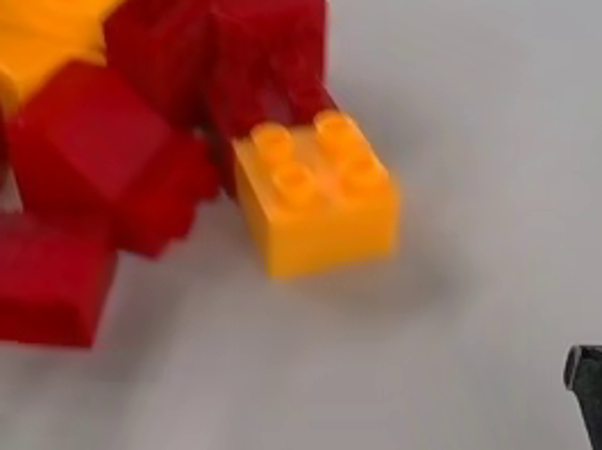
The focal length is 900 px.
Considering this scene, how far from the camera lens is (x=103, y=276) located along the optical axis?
181 millimetres

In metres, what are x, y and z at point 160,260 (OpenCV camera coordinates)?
(-0.031, 0.008, 0.197)

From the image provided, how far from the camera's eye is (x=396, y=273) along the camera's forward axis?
0.645 ft

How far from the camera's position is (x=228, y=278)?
195 mm

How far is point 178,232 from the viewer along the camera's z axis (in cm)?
19.8

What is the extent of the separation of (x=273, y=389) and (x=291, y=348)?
0.01 metres

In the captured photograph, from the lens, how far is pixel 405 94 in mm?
244

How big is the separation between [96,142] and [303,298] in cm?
5.4

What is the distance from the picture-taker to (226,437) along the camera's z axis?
0.541 feet

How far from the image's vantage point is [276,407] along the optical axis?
0.558ft

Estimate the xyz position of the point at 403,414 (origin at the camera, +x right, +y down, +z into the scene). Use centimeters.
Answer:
(1.9, 3.6, 16.9)

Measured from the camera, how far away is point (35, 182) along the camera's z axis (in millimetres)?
189

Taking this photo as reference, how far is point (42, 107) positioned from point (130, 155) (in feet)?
0.07

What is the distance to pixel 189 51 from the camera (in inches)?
8.07

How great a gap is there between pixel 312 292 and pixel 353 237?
0.01 metres

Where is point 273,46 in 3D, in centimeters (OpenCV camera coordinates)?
(-0.7, -4.0, 21.2)

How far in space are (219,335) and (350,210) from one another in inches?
1.47
